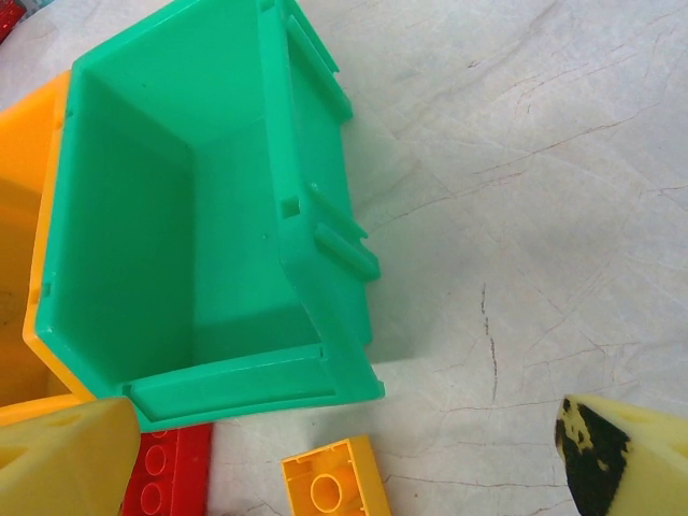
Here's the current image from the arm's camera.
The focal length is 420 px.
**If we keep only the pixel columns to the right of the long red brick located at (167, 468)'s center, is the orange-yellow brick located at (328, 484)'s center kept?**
yes

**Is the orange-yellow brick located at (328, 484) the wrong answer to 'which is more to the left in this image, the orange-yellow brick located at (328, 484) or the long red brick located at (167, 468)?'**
yes

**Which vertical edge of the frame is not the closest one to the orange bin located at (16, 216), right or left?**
right

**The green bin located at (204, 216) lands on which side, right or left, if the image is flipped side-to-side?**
right

